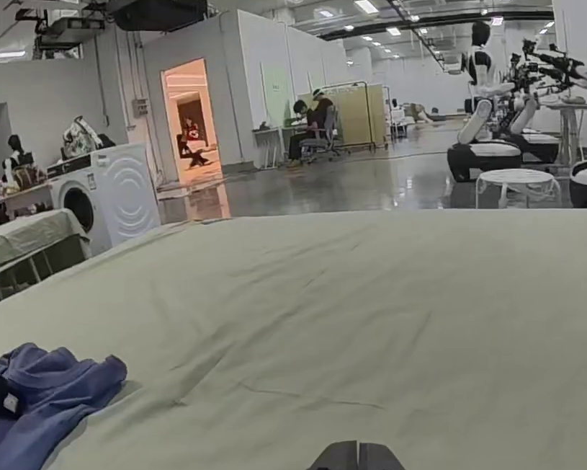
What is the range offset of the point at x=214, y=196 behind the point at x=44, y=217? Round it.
roughly 4.1 metres
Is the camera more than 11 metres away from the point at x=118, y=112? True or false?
false
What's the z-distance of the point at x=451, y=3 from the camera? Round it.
roughly 7.2 metres
